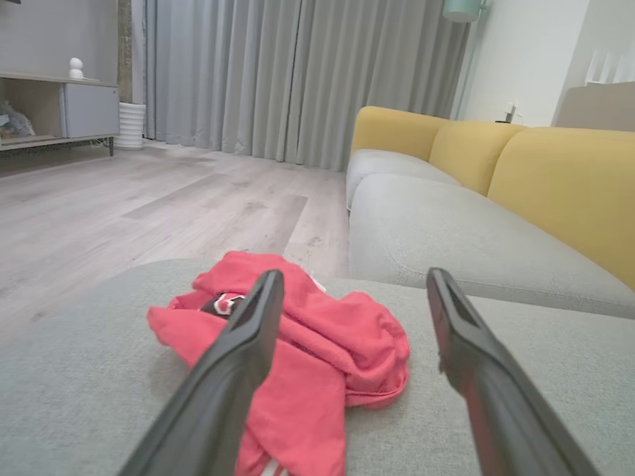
the garment at (x=317, y=356) further than 0.1 m from cam
yes
Which one is deeper in the image, the spot at (x=44, y=199) or the spot at (x=465, y=443)?
the spot at (x=44, y=199)
Estimate the camera's range to the spot at (x=87, y=181). Give it in metres.
2.09 m
how far away is the spot at (x=584, y=17) from the garment at (x=317, y=356)
Give it in metres.
2.11 m
Using depth, how far is the spot at (x=178, y=115) from the spot at (x=465, y=443) in metres?
3.99 m
Please report the distance between the lens and the spot at (x=424, y=201). Give it in metres.
1.07 m
